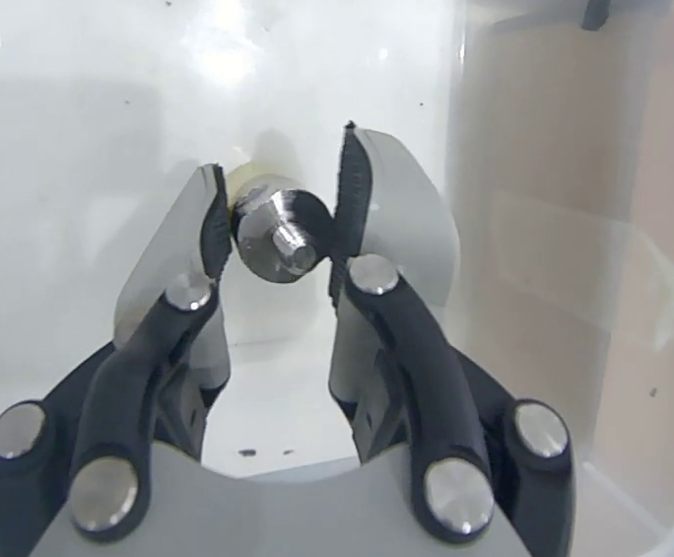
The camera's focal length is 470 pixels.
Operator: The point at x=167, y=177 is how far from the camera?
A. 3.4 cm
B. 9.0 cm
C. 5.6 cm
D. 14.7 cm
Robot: D
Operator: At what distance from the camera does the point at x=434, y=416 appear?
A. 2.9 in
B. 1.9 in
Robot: A
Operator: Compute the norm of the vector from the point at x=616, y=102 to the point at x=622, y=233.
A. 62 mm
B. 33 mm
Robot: B
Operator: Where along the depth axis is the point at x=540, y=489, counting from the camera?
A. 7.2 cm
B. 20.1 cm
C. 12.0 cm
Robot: A
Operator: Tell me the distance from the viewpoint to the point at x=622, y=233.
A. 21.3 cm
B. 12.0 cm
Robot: B
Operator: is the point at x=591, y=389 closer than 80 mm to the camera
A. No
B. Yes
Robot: A
